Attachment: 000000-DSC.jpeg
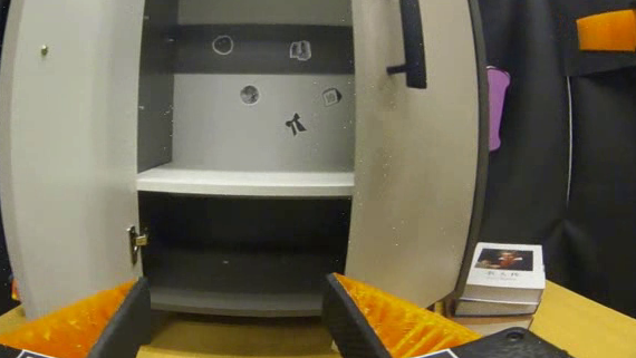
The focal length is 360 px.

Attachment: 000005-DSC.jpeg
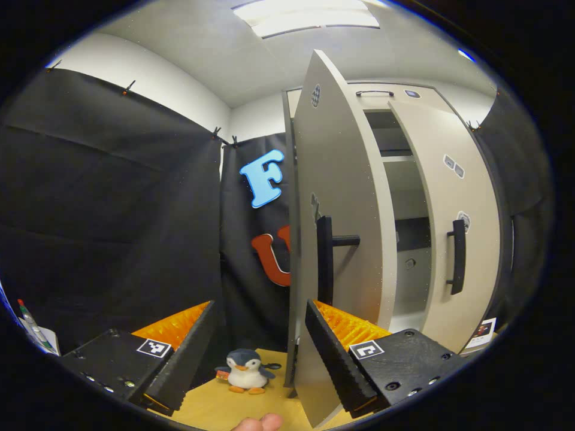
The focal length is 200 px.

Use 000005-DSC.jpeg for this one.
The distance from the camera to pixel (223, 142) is 114.7 cm.
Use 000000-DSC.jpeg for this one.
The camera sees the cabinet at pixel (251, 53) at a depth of 65.5 cm.
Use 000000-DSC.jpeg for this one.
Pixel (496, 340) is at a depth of 8.8 cm.
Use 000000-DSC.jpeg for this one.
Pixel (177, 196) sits 65.8 cm from the camera.
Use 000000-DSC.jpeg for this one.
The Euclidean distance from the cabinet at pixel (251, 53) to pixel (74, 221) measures 52.4 cm.
